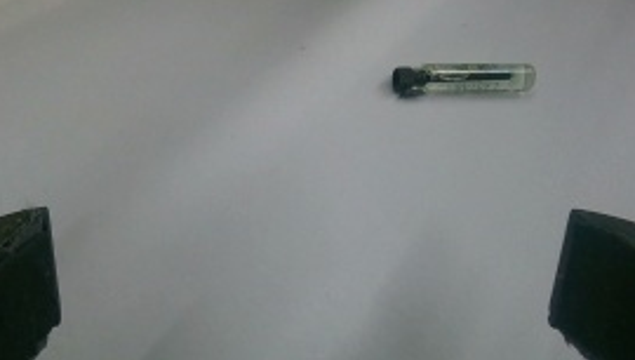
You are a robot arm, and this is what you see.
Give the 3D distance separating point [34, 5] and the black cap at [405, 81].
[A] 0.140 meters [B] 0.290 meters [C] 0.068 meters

A

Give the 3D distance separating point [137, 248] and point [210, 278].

0.022 meters

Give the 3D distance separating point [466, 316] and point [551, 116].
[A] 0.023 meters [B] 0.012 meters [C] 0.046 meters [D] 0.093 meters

D

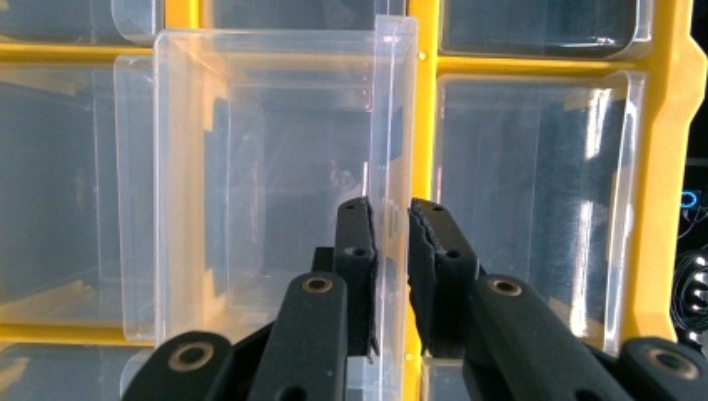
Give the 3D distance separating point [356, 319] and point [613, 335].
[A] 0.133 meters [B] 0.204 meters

A

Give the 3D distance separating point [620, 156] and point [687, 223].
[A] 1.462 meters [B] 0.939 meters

A

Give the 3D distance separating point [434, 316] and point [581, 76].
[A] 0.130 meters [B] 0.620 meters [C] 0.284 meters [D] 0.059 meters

A

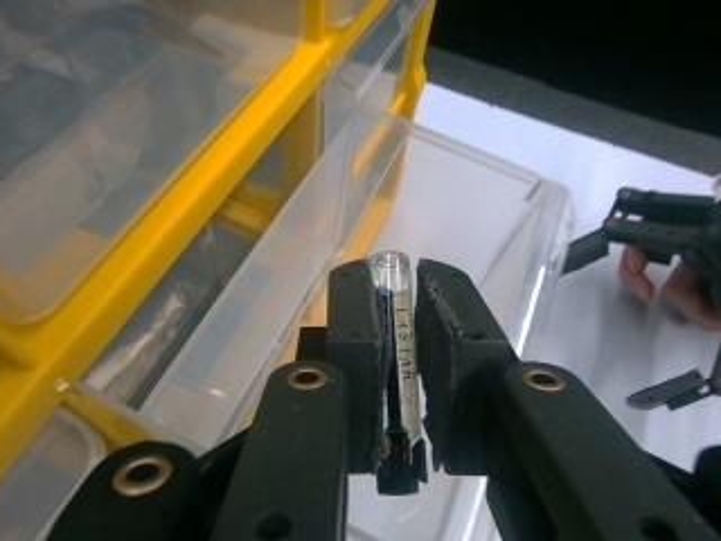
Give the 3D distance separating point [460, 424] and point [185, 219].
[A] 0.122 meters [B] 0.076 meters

B

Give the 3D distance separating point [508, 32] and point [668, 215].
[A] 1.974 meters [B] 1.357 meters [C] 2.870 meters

B

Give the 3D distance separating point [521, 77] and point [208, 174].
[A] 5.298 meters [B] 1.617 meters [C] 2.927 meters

B

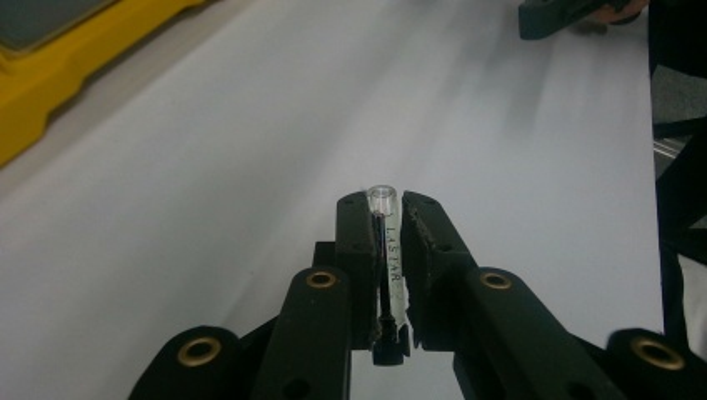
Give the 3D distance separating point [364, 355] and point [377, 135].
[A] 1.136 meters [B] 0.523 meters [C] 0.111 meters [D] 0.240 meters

C

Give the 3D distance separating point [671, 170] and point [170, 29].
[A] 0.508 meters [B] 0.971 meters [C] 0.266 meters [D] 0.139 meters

A

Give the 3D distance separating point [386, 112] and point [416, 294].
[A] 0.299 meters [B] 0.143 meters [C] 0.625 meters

B

